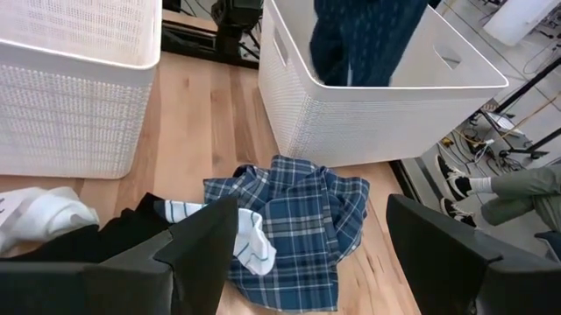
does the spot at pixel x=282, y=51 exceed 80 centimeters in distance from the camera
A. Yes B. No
B
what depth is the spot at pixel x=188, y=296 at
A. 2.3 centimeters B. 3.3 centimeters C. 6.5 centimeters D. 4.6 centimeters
C
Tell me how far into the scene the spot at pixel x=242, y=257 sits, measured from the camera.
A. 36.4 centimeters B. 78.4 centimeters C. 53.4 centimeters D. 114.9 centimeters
A
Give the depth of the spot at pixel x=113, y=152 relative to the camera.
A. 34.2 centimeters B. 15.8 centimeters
A
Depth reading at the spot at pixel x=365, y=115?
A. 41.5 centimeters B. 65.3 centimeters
A
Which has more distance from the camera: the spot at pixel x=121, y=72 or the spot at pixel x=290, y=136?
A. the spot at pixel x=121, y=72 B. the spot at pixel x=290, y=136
B
